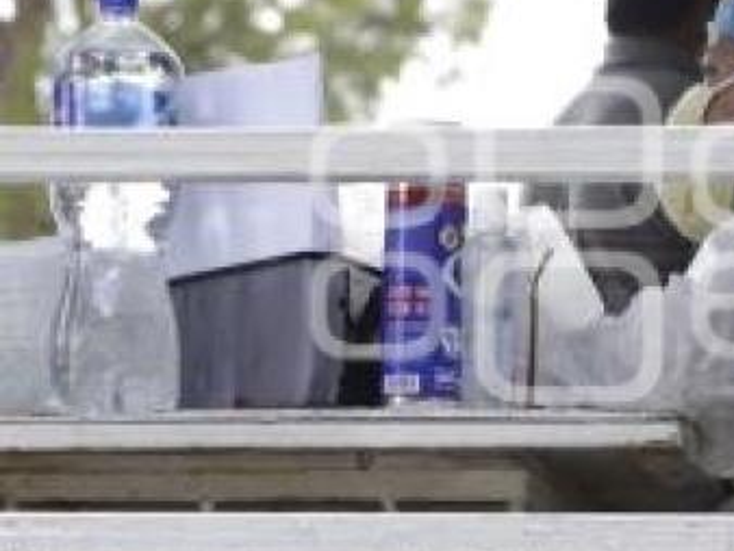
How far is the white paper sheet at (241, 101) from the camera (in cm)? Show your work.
Edge pixels: (247, 63), (247, 265)
Real size ~ 19.6 cm
Apparent size = 265 - 63 = 202 px
Focal length ~ 6120 px
Distance = focal length * real size / apparent size = 6120 * 19.6 / 202 = 593.8 cm
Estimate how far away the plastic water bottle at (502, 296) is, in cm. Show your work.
Edge pixels: (499, 184), (499, 408)
Real size ~ 20.7 cm
Apparent size = 408 - 184 = 224 px
Distance = focal length * real size / apparent size = 6120 * 20.7 / 224 = 565.6 cm
